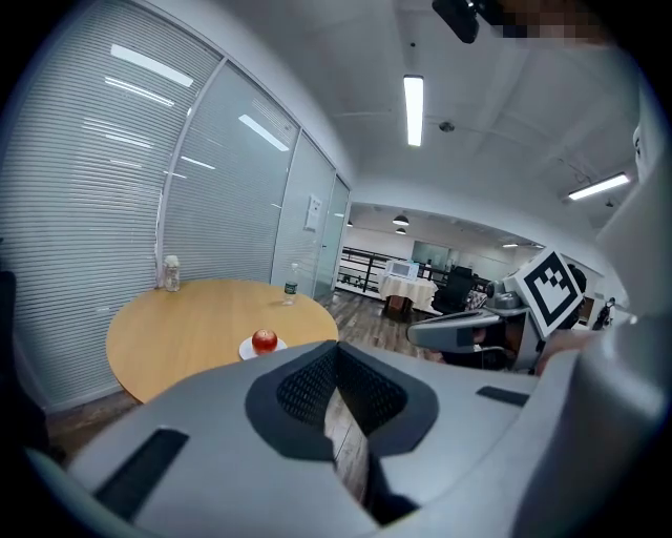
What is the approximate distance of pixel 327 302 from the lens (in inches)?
112.36

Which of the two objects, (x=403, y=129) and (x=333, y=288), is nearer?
(x=403, y=129)

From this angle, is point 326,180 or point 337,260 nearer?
point 326,180

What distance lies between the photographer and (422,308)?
219.5 centimetres

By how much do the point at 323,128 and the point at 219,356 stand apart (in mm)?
2632

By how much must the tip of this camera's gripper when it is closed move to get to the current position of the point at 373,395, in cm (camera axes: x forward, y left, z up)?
(-4.3, -1.1, -1.2)

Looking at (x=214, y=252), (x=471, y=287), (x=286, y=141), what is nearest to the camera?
(x=214, y=252)

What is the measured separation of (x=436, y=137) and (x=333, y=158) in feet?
6.995

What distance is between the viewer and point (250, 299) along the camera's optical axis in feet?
2.539

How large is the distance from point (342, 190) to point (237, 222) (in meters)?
2.315

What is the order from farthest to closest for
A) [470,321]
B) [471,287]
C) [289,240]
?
[471,287] > [289,240] > [470,321]

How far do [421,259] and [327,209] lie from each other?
3.387 meters

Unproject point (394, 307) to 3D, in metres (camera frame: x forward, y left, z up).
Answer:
(2.917, -1.129, -0.770)

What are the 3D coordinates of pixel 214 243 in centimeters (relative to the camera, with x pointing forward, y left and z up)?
(99.2, 88.9, 18.0)

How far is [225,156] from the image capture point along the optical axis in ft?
2.797

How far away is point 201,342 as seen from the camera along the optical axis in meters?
0.390

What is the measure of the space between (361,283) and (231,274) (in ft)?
10.755

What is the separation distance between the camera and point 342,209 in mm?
3144

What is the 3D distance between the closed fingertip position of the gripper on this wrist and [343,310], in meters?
2.576

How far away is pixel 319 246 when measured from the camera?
2.576m

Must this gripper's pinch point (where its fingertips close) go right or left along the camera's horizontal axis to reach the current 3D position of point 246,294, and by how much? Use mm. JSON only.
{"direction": "left", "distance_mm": 519}

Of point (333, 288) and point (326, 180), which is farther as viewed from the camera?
point (333, 288)

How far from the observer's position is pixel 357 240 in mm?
4993

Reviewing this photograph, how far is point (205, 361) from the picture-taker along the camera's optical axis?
0.328 metres

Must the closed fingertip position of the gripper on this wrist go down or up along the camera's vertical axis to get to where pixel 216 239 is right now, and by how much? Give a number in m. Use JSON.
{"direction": "up", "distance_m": 0.265}

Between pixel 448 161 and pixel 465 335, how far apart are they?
160.97 inches

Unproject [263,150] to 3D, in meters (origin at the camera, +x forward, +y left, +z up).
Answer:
(1.127, 0.635, 1.021)
